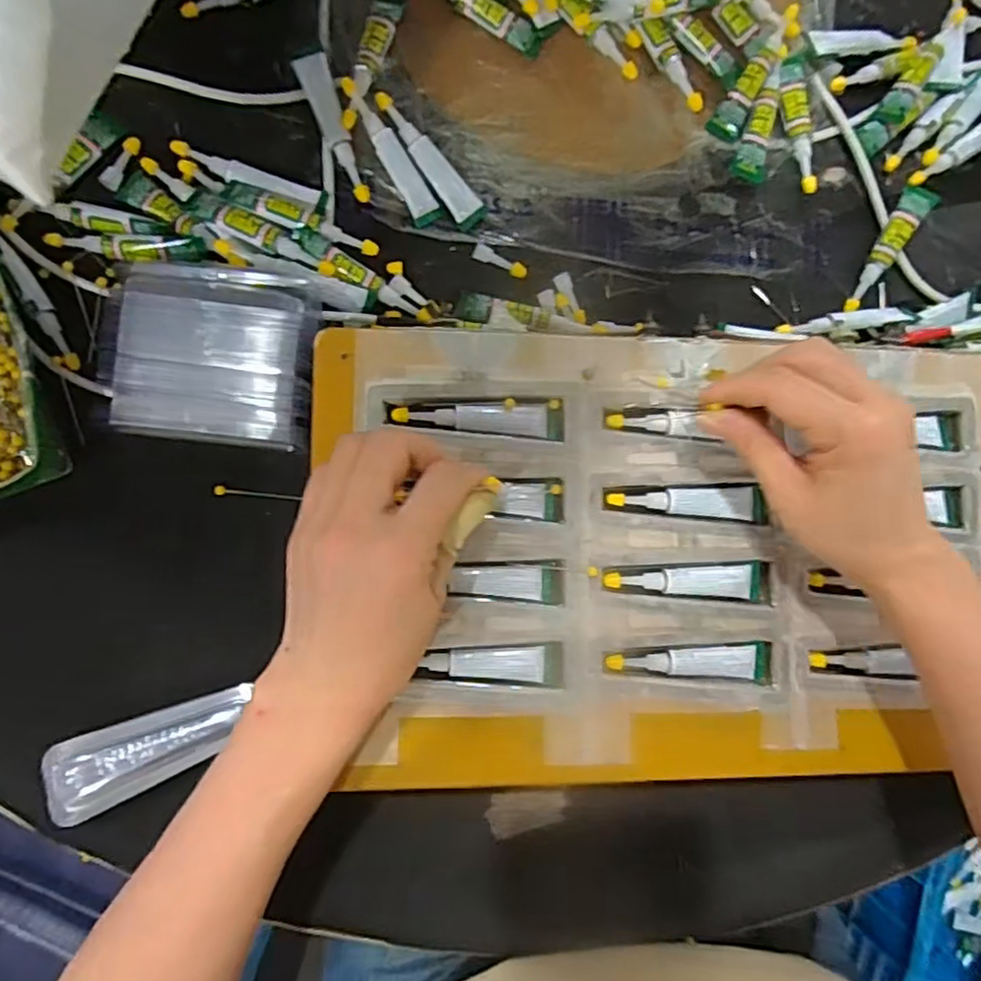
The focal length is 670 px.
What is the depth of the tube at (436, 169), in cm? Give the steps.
Edge pixels: (384, 93), (476, 223)
Physical size: about 9.0 cm
Size in pixels = sqrt((476 - 384)^2 + (223 - 93)^2) = 159 px
Depth = focal length * physical size / size in pixels = 670 * 9.0 / 159 = 37.9 cm
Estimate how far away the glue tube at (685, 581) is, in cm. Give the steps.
Edge pixels: (600, 581), (769, 581)
Physical size: about 8.8 cm
Size in pixels = 769 - 600 = 169 px
Depth = focal length * physical size / size in pixels = 670 * 8.8 / 169 = 34.9 cm
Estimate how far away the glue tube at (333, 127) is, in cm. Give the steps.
Edge pixels: (309, 53), (358, 199)
Physical size: about 8.6 cm
Size in pixels = sqrt((358 - 309)^2 + (199 - 53)^2) = 154 px
Depth = focal length * physical size / size in pixels = 670 * 8.6 / 154 = 37.4 cm
